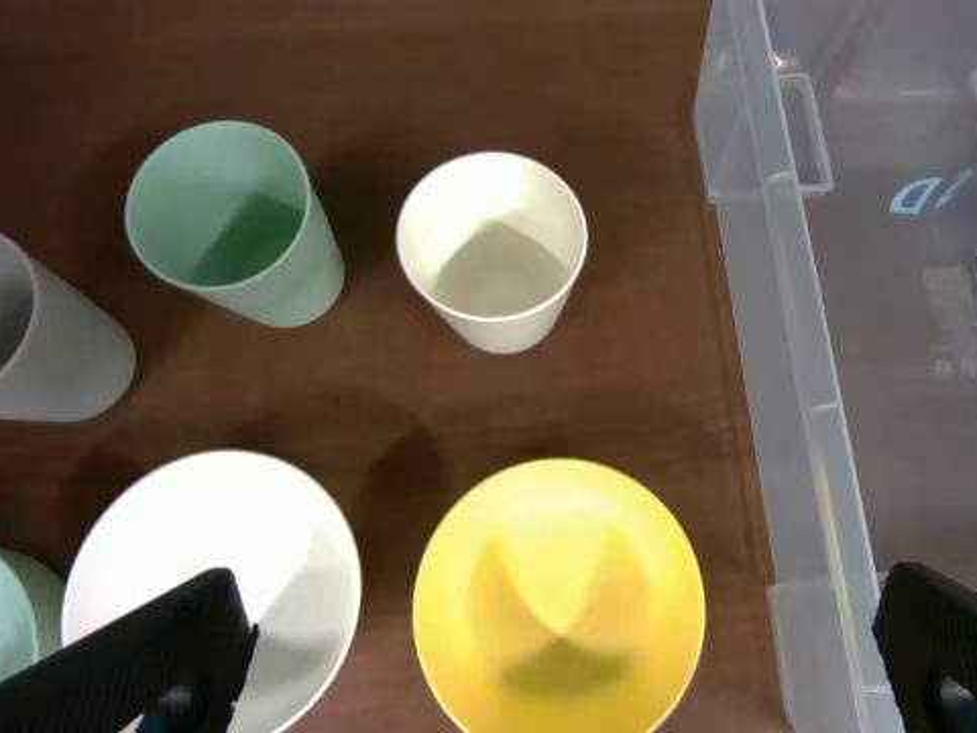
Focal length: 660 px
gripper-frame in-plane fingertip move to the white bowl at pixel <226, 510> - 156 millimetres left, then 118 millimetres down
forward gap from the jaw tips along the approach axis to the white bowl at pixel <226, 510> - 169 millimetres
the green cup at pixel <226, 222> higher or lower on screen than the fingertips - higher
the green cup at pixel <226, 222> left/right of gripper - left
